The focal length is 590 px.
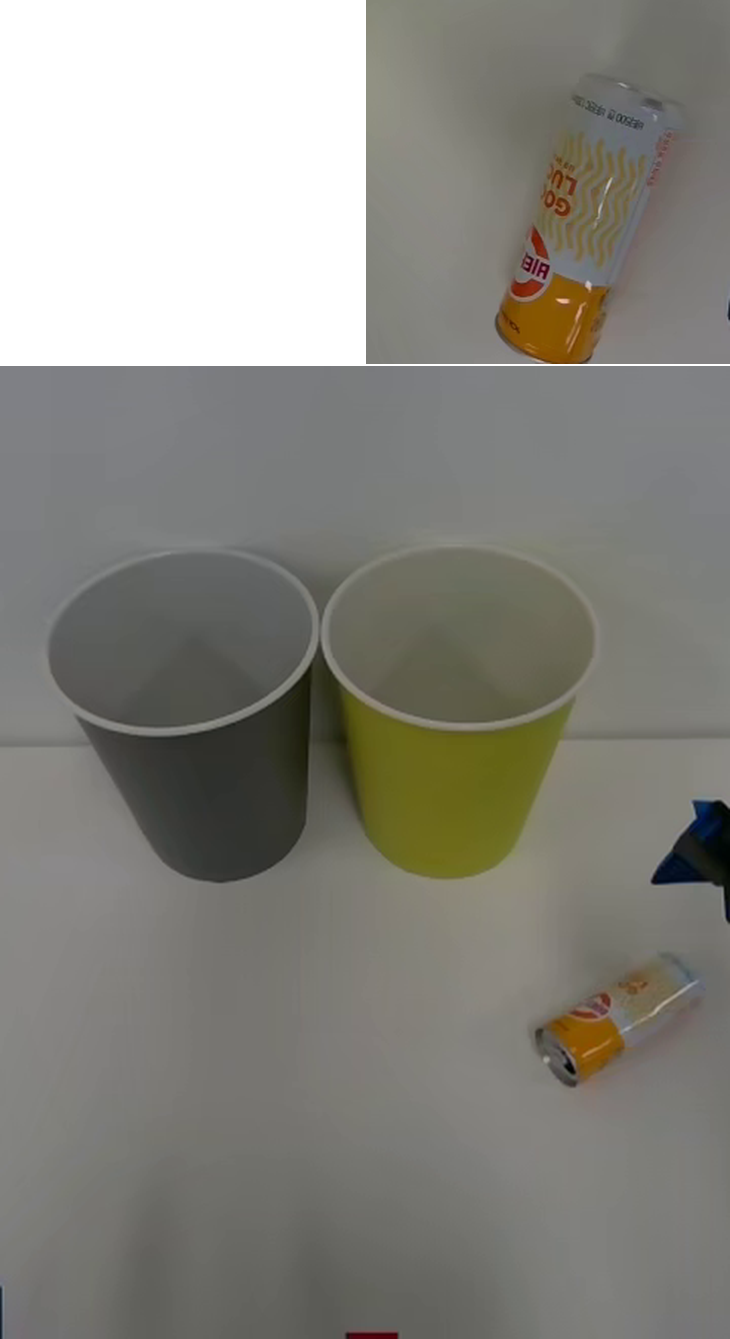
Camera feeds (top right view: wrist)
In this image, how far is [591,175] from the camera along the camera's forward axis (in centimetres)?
25.6

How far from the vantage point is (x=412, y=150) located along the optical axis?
345 millimetres

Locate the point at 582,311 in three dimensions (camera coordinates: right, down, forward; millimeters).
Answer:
(15, 58, 270)

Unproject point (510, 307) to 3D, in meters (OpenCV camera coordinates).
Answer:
(-0.018, 0.059, 0.283)

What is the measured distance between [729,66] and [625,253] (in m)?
0.102

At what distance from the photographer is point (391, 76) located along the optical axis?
1.129 ft

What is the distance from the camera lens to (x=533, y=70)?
313mm

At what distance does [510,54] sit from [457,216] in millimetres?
99

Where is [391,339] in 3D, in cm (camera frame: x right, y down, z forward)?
(-9.8, 9.8, 36.6)

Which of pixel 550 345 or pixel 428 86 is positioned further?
pixel 428 86

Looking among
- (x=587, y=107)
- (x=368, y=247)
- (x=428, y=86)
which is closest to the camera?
(x=587, y=107)

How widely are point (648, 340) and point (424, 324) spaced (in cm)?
13.5

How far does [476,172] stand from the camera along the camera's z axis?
1.089 ft

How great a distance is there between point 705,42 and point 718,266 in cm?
11.0

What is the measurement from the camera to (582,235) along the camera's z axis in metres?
0.261

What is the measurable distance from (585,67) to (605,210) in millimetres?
85

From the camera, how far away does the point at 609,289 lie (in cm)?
27.4

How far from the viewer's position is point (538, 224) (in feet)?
0.892

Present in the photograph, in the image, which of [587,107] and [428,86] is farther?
[428,86]

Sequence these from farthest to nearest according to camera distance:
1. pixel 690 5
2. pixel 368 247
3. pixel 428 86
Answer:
pixel 368 247
pixel 428 86
pixel 690 5

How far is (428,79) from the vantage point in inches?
13.20

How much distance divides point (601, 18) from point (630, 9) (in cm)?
1.5

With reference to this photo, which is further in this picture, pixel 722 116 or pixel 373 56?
pixel 373 56
